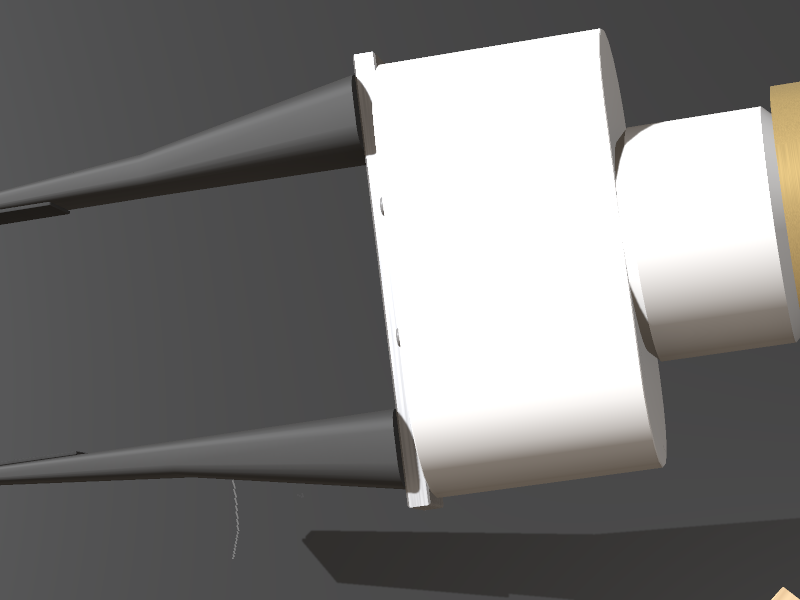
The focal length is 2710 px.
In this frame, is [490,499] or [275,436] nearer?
[275,436]

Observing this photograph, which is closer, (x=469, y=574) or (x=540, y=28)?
(x=469, y=574)

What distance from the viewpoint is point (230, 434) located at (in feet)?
2.310

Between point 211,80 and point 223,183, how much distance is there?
176 millimetres

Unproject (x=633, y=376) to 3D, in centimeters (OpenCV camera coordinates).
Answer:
(5.8, 1.9, 67.1)

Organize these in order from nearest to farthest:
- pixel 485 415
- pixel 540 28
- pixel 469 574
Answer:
pixel 485 415 < pixel 469 574 < pixel 540 28

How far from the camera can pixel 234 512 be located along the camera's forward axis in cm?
84.5

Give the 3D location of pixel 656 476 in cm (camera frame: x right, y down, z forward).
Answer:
(8.2, 5.6, 86.4)

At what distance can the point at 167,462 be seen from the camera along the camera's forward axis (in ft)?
2.319

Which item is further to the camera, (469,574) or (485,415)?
(469,574)

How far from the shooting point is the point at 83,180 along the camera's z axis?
72.0 cm

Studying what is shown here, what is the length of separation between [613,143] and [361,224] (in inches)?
8.27

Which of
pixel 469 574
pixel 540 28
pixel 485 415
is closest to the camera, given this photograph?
pixel 485 415

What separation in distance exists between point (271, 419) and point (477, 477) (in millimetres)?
179

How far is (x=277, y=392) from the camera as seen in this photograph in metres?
0.861

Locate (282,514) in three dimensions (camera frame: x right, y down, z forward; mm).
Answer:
(-37, 67, 847)

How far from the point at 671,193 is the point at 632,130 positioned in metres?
0.028

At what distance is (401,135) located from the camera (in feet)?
2.260

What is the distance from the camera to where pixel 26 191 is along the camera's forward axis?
28.48 inches

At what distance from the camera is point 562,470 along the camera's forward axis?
687 mm

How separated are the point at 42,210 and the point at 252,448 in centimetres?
9.0

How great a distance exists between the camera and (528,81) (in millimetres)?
686

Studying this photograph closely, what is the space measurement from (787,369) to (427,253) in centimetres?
23.3
